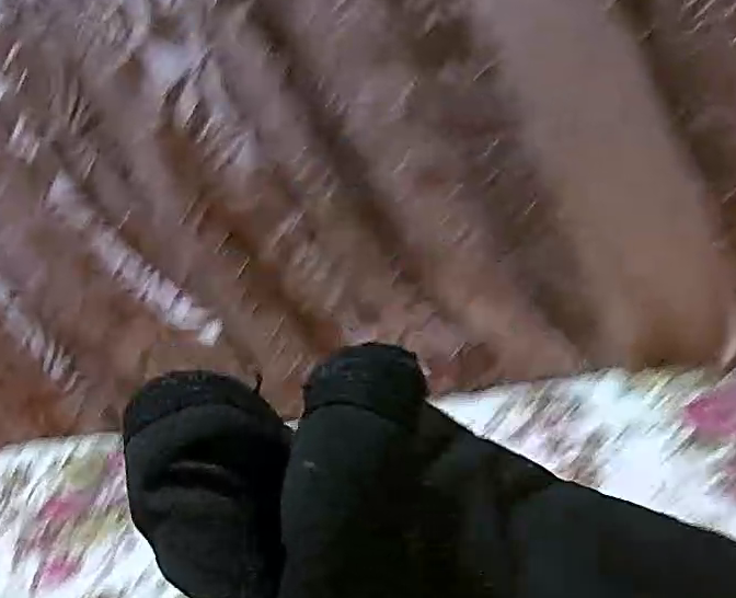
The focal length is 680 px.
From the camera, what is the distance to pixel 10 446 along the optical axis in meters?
0.756

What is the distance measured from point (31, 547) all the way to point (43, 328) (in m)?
0.249

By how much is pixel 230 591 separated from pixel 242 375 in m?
0.564

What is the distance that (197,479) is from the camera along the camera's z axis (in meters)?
0.103

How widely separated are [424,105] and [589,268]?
18.4 cm

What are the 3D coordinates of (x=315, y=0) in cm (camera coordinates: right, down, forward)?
(-3.7, -24.2, 50.1)

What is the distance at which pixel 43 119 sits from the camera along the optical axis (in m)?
0.564

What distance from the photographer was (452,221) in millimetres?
536

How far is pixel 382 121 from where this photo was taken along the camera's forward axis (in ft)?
1.730

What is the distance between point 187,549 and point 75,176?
563 millimetres

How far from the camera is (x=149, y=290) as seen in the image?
615 mm

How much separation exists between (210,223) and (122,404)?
0.265 meters

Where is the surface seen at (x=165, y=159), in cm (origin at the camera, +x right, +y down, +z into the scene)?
(-17.2, -12.8, 56.6)

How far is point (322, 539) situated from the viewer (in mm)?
87

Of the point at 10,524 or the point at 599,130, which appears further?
the point at 10,524

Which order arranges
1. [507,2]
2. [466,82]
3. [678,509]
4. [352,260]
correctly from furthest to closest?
[352,260]
[466,82]
[507,2]
[678,509]

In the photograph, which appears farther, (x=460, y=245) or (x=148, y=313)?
(x=148, y=313)

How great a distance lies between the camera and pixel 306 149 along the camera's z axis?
0.553 m

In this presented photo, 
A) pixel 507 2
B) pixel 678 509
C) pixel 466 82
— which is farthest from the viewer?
pixel 466 82

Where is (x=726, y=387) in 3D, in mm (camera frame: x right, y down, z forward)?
(272, 52, 457)

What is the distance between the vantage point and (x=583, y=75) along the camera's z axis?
0.440 metres

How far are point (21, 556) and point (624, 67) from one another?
653 mm

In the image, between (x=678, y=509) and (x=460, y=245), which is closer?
(x=678, y=509)
